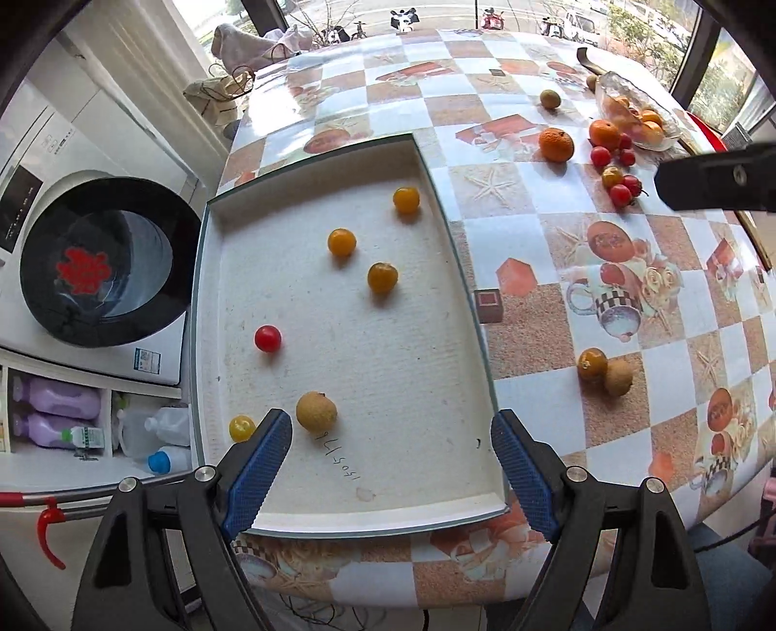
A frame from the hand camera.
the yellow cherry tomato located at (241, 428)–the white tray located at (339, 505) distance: 0.089 meters
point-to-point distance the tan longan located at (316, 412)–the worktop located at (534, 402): 0.146 meters
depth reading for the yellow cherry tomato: 0.191 meters
